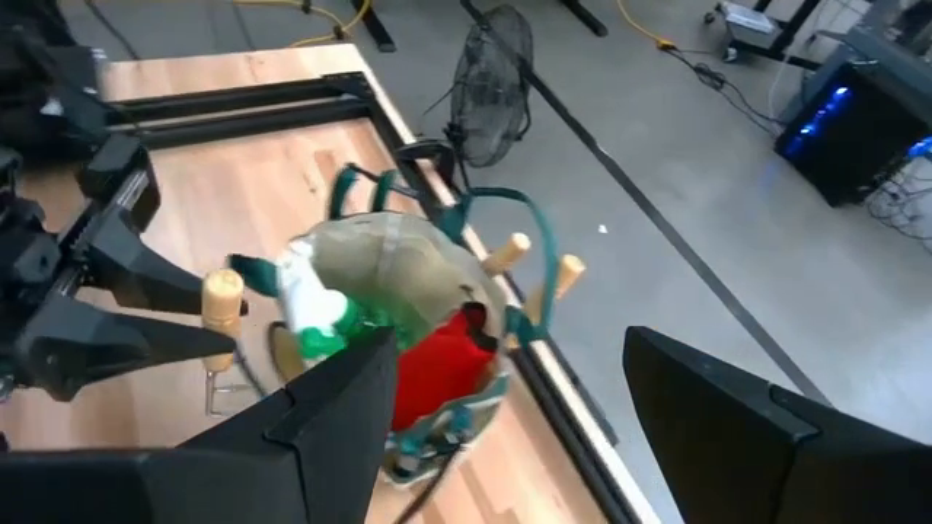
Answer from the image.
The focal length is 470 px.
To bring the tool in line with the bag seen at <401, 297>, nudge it left.
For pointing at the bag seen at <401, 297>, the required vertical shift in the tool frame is down.
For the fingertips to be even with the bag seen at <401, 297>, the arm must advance 28 centimeters.
